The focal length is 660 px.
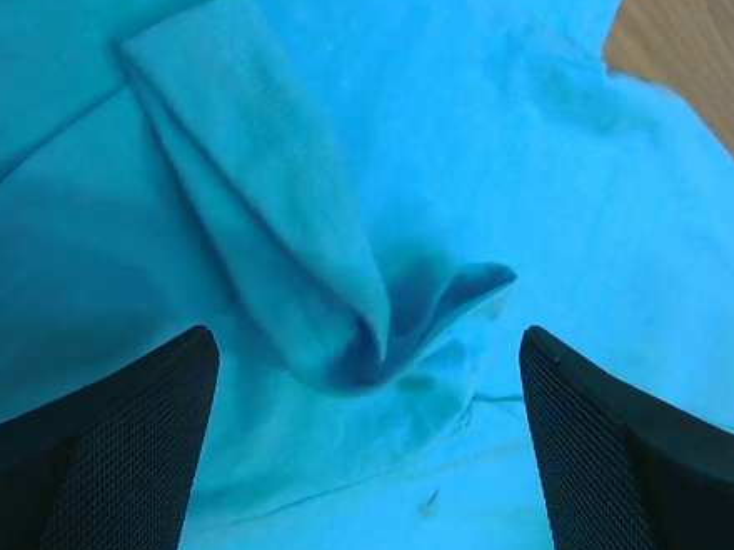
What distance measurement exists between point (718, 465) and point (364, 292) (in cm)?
11.3

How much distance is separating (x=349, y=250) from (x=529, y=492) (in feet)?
0.639

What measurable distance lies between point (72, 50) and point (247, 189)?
0.150ft

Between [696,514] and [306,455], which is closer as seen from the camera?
[696,514]

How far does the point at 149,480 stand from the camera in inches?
4.40

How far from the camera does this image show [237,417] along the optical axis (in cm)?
18.2

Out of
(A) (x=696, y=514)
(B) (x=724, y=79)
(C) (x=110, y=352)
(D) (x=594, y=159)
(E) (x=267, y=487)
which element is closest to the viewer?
(A) (x=696, y=514)

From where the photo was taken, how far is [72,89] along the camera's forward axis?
0.446 feet

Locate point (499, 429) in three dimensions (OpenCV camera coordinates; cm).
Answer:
(5.6, 6.4, 27.3)

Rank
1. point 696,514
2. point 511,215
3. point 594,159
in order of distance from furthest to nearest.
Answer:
point 594,159 → point 511,215 → point 696,514

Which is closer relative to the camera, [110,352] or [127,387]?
[127,387]

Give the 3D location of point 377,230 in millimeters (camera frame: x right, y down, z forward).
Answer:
(3, -14, 204)

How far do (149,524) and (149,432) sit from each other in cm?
1.6

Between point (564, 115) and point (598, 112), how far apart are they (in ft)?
0.073

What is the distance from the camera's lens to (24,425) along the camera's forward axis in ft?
0.298

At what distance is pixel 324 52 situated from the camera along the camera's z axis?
0.174m

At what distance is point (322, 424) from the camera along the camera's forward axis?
0.204 m

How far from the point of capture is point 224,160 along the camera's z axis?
149mm

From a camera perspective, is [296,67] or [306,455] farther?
[306,455]

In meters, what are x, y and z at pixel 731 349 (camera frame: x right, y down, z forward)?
(0.263, 0.054, 0.460)

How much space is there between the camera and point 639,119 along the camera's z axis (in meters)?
0.288

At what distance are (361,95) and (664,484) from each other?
0.141 metres

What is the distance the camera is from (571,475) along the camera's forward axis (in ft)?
0.355
